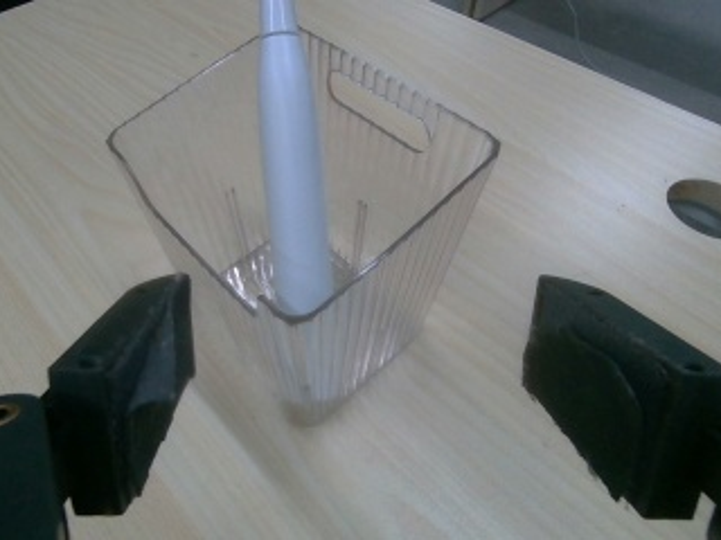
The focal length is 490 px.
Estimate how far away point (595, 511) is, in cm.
19.7
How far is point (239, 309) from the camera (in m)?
0.16
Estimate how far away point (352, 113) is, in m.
0.20
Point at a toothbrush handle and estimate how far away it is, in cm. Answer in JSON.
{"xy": [294, 192], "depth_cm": 18.6}
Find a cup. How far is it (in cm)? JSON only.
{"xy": [379, 280], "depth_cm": 14.4}
